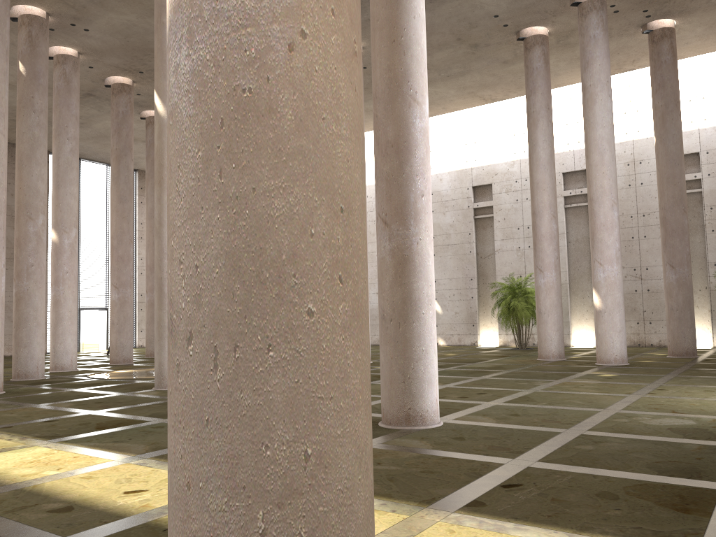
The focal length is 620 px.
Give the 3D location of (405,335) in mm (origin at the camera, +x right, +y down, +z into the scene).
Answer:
(630, 891, 8272)

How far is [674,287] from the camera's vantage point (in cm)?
1892

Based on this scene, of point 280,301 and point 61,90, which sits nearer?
point 280,301

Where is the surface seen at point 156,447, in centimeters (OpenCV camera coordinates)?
(-240, 213, 738)

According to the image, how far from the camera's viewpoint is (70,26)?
1882 cm

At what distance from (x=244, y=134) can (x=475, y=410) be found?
27.0 feet

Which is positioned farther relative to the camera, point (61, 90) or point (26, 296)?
point (61, 90)

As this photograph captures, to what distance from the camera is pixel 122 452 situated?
283 inches

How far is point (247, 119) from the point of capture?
217cm

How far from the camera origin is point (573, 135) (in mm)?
26186

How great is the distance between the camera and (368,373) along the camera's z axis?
7.90 feet

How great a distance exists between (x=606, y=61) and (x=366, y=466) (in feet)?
58.8

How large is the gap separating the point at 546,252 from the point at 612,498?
14942 mm

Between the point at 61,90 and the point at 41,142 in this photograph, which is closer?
the point at 41,142

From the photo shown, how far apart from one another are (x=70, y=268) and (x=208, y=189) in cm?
1969

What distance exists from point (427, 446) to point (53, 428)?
553 centimetres

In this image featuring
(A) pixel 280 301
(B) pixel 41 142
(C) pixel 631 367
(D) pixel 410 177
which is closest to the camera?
(A) pixel 280 301

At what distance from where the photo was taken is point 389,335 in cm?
838

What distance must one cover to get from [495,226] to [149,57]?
15889 mm

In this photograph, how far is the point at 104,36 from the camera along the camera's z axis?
19.6 metres

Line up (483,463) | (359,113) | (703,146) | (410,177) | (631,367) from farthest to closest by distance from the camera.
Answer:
(703,146) → (631,367) → (410,177) → (483,463) → (359,113)

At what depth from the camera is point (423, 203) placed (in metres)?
8.49

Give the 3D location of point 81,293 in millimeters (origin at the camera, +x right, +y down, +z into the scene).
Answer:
(-14971, 1344, 33569)
